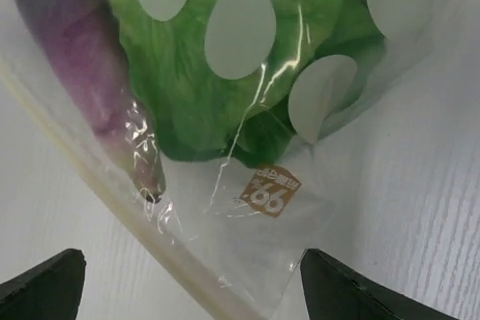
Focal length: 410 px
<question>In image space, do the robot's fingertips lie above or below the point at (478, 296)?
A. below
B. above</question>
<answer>B. above</answer>
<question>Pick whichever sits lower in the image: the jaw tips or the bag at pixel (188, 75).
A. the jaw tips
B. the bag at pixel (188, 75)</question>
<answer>A. the jaw tips</answer>
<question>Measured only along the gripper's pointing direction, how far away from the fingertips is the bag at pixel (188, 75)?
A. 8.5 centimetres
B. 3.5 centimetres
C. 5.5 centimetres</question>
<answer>C. 5.5 centimetres</answer>
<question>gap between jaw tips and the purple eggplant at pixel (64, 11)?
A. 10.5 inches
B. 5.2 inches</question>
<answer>B. 5.2 inches</answer>
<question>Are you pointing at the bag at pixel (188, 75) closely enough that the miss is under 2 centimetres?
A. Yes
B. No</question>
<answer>B. No</answer>
